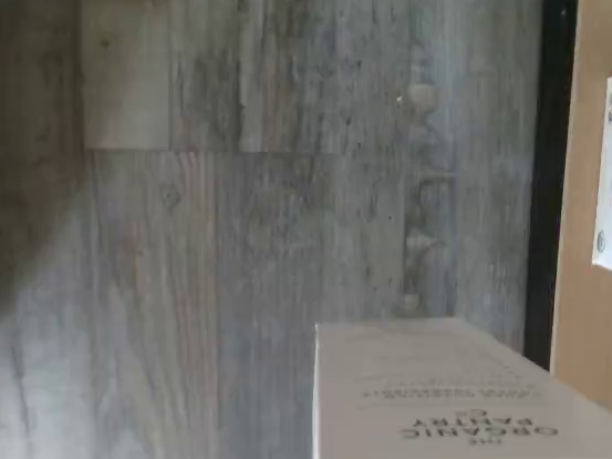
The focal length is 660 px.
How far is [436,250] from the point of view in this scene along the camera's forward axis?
50.9 centimetres

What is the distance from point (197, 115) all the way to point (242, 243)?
0.100m

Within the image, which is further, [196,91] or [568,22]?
[196,91]

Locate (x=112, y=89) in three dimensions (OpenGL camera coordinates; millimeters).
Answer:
(-141, 102, -494)

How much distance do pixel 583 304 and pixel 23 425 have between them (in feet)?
1.389

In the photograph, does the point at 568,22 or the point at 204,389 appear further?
the point at 204,389

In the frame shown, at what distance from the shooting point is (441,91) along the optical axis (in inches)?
19.57

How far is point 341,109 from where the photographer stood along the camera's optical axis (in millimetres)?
497

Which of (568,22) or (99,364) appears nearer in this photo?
(568,22)

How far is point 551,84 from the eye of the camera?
481 mm

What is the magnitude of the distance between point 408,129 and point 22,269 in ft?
1.012

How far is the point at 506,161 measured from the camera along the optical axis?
1.651ft

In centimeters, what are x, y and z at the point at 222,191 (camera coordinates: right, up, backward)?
(-6.2, 2.9, -50.1)

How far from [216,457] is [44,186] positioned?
0.245 m

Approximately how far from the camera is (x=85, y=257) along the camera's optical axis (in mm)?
506

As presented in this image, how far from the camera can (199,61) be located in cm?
49.3

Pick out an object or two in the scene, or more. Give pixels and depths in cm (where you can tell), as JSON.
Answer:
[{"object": "bottom shelf", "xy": [588, 207], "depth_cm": 43.5}, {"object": "white box", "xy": [466, 400]}]

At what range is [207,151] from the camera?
1.635 ft
